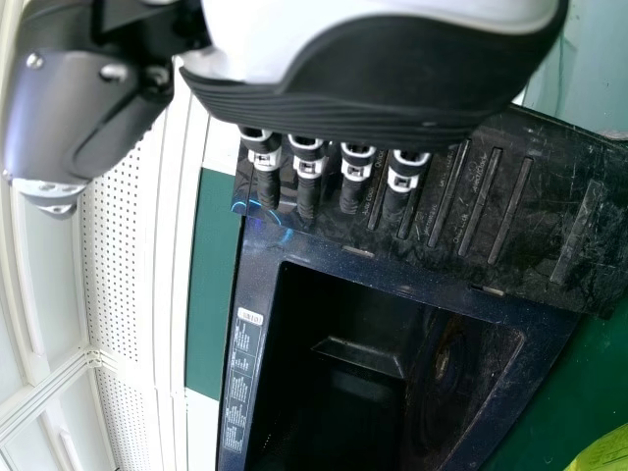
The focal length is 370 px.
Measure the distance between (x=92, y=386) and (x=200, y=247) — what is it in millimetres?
710

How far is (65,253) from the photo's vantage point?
2.524 ft

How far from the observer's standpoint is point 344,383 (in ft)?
1.675

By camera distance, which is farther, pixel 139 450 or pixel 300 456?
pixel 139 450

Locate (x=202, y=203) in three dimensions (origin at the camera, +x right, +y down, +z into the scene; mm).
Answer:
(-282, -54, 715)

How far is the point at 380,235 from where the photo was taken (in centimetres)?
20.2

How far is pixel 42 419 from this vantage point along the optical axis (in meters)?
0.693

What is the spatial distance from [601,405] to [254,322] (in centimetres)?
25.0

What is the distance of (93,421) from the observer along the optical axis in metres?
0.964

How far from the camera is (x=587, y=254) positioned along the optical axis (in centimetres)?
17.8

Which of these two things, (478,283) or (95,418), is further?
(95,418)

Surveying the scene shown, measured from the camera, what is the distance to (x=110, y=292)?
833 mm

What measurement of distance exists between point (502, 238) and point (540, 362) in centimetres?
12.1

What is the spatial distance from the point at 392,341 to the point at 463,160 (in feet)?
1.435

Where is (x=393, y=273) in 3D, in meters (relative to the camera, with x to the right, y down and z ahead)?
(0.034, 0.028, 0.233)

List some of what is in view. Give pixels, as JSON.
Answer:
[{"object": "pack", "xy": [603, 454]}]

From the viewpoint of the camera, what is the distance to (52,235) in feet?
2.313

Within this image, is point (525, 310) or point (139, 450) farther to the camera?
point (139, 450)
